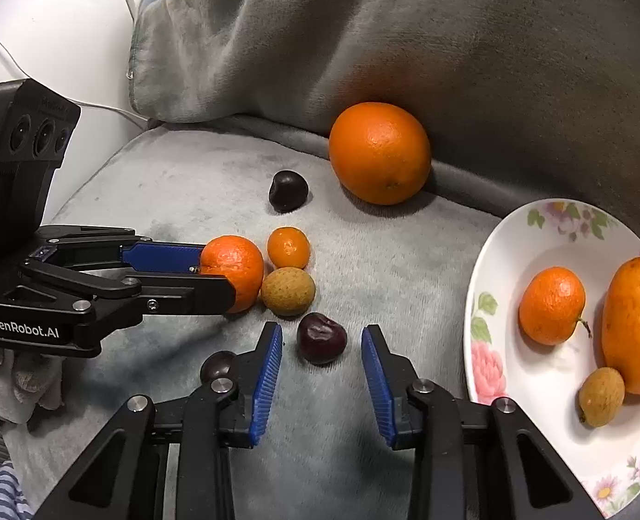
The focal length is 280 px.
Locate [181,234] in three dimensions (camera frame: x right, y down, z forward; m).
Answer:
(-0.105, -0.019, 0.198)

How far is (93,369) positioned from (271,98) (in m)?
0.259

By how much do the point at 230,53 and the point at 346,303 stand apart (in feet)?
0.679

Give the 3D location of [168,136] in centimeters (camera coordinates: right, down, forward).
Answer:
(-20.2, -16.5, 31.5)

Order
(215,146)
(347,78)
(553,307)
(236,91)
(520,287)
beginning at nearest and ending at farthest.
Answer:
1. (553,307)
2. (520,287)
3. (347,78)
4. (236,91)
5. (215,146)

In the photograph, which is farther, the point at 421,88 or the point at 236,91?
the point at 236,91

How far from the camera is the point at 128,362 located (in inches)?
5.56

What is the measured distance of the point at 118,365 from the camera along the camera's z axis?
141 millimetres

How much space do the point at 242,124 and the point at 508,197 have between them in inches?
9.96

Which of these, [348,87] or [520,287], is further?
[348,87]

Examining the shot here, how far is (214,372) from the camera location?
11.6 centimetres

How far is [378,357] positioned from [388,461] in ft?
0.175

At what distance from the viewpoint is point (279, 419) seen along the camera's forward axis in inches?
4.55

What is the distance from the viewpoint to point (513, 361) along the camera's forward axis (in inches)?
4.00

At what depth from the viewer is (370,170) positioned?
0.150 meters

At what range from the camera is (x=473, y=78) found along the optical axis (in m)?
0.110

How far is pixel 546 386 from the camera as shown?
0.312 feet
